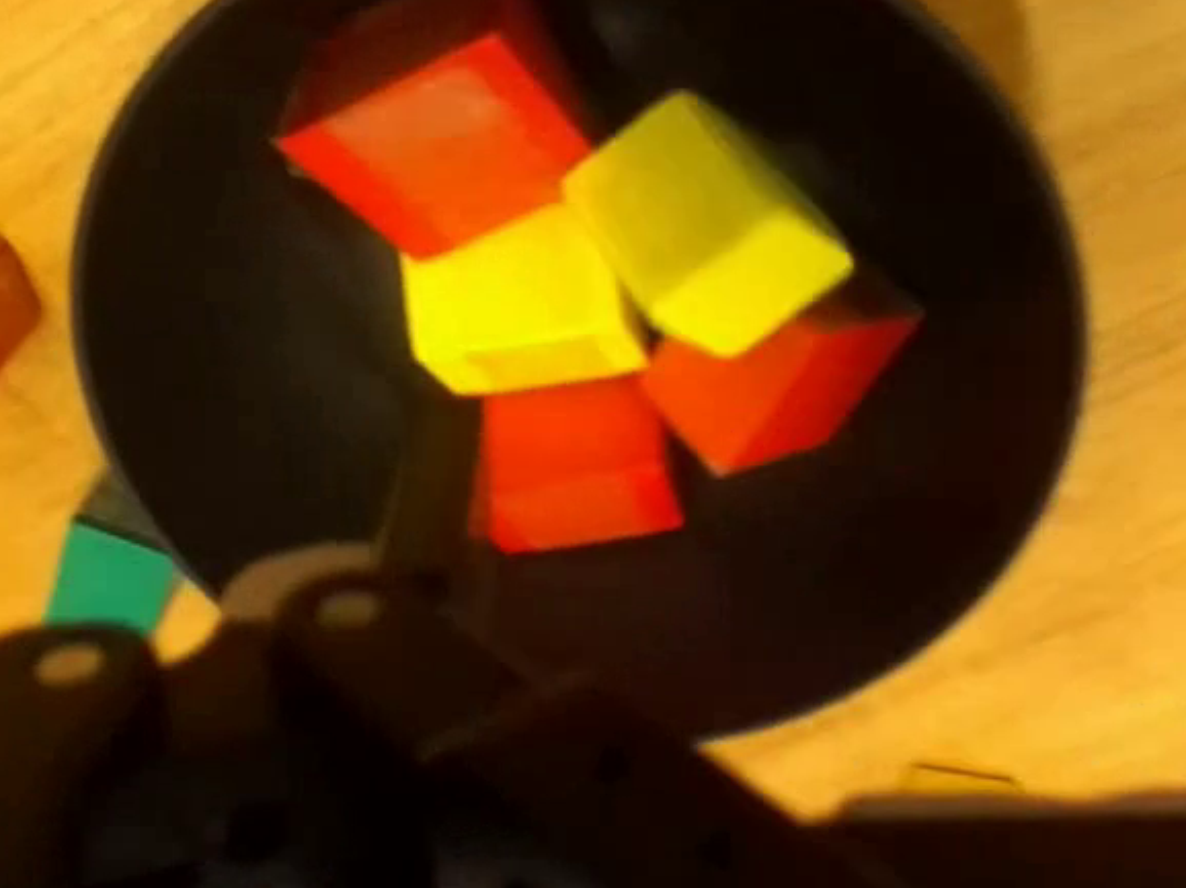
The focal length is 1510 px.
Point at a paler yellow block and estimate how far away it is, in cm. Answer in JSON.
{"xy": [706, 226], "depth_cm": 25.5}
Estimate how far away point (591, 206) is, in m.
0.258
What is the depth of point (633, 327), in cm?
27.6
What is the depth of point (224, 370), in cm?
28.5
